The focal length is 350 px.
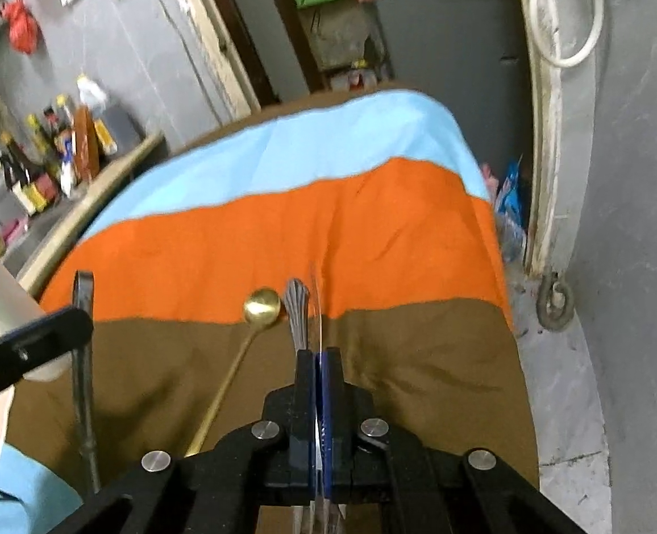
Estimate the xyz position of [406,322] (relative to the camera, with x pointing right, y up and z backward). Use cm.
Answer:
(4.5, -3.2, -19.6)

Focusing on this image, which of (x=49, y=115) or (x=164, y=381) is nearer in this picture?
(x=164, y=381)

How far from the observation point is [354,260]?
245 millimetres

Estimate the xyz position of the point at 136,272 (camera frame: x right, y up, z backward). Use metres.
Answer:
(-0.194, -0.005, -0.316)

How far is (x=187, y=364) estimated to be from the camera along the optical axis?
214 millimetres

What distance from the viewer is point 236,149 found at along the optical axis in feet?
1.384

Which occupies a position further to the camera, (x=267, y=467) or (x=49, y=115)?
(x=49, y=115)

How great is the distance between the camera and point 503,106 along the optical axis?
96.8 cm

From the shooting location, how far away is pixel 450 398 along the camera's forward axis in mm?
156

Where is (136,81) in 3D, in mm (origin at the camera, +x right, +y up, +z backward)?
(-464, 459, -675)

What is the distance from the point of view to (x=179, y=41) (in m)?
0.608

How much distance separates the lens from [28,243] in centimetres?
70.4

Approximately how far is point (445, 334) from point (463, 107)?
1.051 m

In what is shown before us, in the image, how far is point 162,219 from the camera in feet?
1.205

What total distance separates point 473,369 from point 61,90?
110.9cm

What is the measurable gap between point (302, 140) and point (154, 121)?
1.973 ft

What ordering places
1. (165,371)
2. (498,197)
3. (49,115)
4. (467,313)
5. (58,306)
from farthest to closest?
(498,197), (49,115), (58,306), (165,371), (467,313)

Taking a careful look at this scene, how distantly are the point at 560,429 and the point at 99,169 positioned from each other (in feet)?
4.395

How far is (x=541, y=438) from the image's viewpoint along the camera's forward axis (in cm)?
66.5

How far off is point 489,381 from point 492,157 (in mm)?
1142

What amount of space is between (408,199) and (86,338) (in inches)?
9.41

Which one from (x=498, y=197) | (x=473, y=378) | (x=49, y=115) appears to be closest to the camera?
(x=473, y=378)

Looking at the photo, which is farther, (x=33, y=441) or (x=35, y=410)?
(x=35, y=410)
